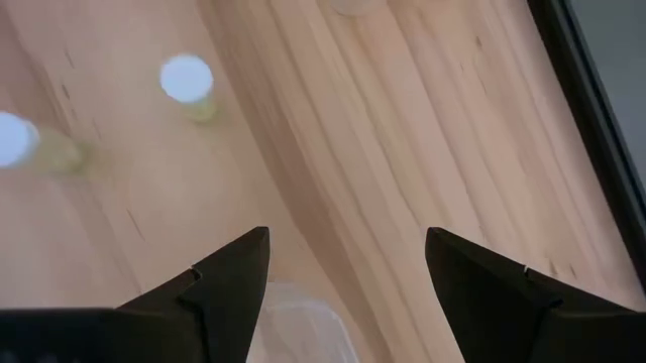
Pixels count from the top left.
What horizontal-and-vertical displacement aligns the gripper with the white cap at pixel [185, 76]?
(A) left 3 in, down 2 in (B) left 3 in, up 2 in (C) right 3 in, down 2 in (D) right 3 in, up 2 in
(B) left 3 in, up 2 in
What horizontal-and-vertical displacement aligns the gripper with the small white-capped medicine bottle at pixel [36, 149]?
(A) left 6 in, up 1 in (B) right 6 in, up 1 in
(A) left 6 in, up 1 in
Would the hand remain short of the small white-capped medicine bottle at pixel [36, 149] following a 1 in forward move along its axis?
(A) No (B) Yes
(B) Yes
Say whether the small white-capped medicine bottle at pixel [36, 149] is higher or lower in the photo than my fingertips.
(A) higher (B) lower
(A) higher
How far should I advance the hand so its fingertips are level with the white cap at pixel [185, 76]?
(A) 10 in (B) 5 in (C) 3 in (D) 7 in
(C) 3 in
